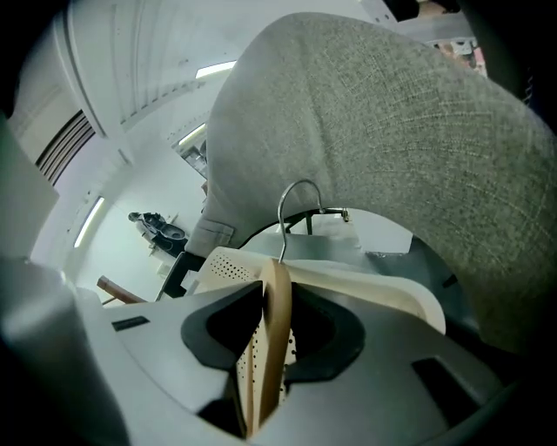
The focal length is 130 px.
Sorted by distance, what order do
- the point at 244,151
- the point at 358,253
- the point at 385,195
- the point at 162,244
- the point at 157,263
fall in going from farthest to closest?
the point at 157,263 → the point at 162,244 → the point at 358,253 → the point at 244,151 → the point at 385,195

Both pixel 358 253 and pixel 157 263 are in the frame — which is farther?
pixel 157 263

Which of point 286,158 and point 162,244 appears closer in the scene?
point 286,158

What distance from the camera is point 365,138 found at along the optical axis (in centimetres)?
8.9

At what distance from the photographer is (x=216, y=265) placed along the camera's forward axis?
0.276 metres

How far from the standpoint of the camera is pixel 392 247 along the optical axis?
1.607 feet

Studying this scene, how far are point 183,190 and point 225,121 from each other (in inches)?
145.99

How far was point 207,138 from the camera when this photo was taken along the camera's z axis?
213 mm

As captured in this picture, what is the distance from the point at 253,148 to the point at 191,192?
375.0 cm

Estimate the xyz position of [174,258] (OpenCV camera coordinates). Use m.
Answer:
(-2.189, 0.817, 2.350)

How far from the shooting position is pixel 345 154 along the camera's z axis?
4.71 inches

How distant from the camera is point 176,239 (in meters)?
2.258

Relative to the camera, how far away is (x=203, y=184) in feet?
11.038

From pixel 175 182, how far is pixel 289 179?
12.556 feet

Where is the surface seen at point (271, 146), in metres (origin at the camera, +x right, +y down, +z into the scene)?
(-0.007, -0.109, 0.180)

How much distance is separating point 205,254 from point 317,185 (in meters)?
0.287

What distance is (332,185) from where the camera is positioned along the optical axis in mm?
165

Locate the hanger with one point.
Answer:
(261, 365)
